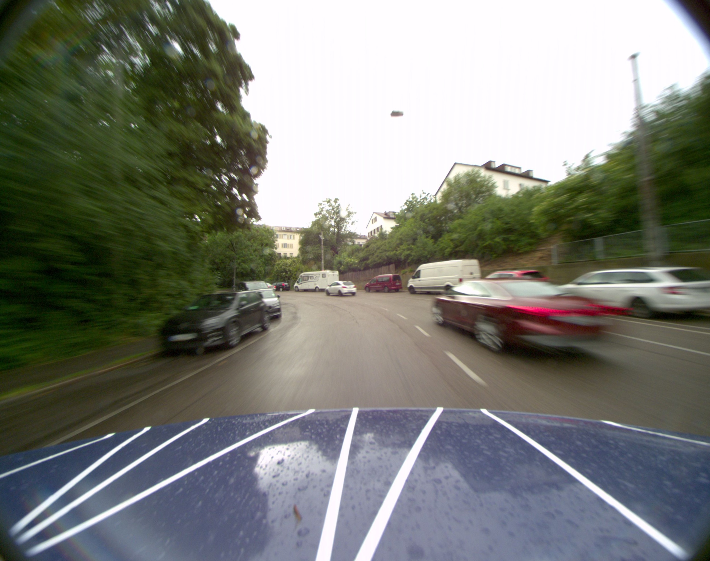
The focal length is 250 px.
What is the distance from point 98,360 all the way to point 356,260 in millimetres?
32418

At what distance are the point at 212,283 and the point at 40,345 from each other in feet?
25.3

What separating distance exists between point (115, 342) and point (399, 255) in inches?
1090

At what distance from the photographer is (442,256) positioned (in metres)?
28.8

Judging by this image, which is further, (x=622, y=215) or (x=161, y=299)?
(x=622, y=215)

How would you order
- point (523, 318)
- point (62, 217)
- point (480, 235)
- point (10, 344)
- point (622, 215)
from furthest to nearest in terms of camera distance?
point (480, 235)
point (622, 215)
point (10, 344)
point (62, 217)
point (523, 318)

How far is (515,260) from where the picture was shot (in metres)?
19.4

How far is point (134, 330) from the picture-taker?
7.77 meters

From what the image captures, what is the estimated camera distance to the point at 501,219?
20999 millimetres

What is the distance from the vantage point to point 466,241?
26.1 metres

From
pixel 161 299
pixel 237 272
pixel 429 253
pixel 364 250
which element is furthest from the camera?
pixel 237 272

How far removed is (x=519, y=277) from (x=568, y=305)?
970 cm

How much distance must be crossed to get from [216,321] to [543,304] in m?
6.86

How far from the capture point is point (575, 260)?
1425 cm

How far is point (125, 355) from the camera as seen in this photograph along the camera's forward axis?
21.0 feet

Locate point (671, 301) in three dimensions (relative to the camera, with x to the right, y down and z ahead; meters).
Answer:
(8.29, 0.47, 6.56)

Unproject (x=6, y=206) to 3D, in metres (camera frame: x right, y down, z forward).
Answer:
(-6.24, -1.36, 4.45)

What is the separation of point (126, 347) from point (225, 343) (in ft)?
11.0

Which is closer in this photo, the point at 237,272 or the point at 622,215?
the point at 622,215

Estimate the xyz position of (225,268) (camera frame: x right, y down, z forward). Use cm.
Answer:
(-2675, -302, 5110)

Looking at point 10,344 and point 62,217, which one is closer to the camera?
point 62,217

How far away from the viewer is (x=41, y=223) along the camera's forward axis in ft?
14.7

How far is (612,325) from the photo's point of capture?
3.09 m
